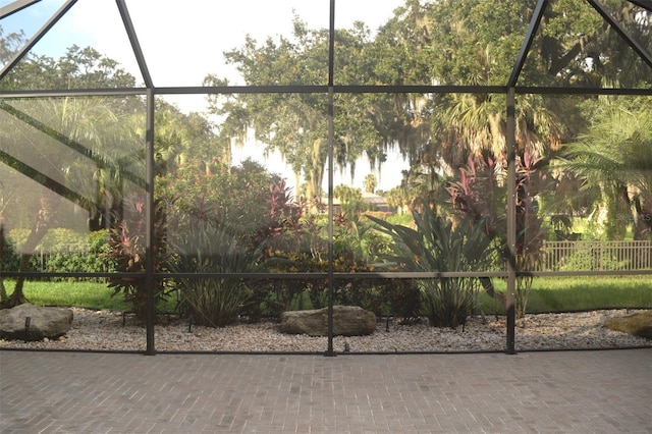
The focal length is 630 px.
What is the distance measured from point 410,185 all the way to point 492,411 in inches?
133

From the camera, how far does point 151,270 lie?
586 centimetres

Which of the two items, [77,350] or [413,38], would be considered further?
[413,38]

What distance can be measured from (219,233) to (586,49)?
4622mm

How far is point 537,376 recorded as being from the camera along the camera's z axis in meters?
5.12

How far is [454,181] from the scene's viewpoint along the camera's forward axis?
283 inches

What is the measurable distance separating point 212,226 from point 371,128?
2.13 metres

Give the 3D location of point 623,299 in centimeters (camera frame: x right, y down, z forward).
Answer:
(345, 95, 729)

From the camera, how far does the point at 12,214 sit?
7.20 metres

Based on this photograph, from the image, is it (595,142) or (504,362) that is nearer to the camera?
(504,362)

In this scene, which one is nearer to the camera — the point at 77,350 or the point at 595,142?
the point at 77,350

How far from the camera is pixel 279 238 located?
702 centimetres

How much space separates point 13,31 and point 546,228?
6.04 metres

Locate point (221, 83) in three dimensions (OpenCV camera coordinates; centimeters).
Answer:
(-123, -158, 740)

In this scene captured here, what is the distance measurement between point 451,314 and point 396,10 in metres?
3.87

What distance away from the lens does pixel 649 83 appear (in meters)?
6.94

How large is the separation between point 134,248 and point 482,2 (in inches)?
200

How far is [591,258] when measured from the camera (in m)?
7.20

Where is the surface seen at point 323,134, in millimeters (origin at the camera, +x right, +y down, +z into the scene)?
(-29, -932, 7141)

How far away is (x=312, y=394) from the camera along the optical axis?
4.61 meters

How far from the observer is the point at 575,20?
6.95m
